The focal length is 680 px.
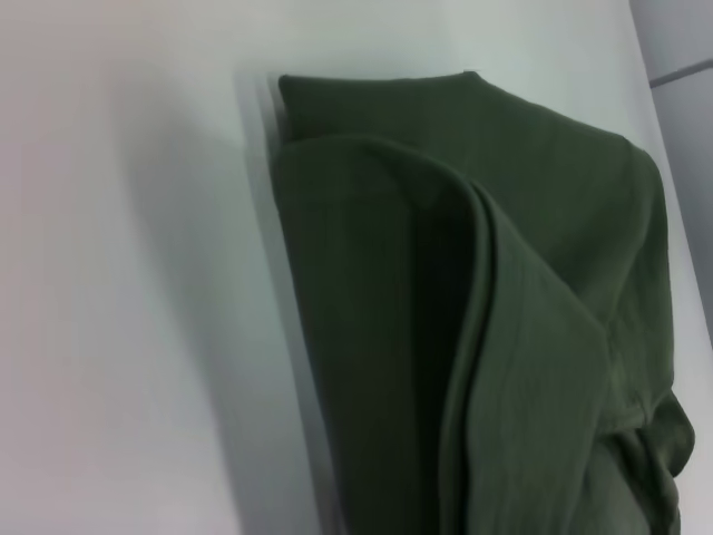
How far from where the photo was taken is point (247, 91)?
207 mm

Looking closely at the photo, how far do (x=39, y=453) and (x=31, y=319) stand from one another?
0.089 feet

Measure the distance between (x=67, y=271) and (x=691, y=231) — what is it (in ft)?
2.199

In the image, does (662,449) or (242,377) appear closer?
(242,377)

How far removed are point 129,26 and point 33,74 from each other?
0.034m

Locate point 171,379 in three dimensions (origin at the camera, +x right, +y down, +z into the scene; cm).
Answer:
(-4.3, 2.6, 16.4)

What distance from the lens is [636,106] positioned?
1.986 feet

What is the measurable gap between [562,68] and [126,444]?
0.401 meters

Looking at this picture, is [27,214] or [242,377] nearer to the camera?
[27,214]

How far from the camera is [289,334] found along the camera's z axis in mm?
199

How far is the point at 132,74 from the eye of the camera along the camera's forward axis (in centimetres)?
17.4

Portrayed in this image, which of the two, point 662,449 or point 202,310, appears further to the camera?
point 662,449

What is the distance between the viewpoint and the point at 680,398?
52.1cm

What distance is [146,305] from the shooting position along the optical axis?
163 millimetres

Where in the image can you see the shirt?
[480, 333]

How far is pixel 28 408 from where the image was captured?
0.449ft

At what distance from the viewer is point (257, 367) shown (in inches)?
7.37

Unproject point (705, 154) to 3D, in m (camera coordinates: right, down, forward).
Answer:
(0.349, -0.115, 0.671)
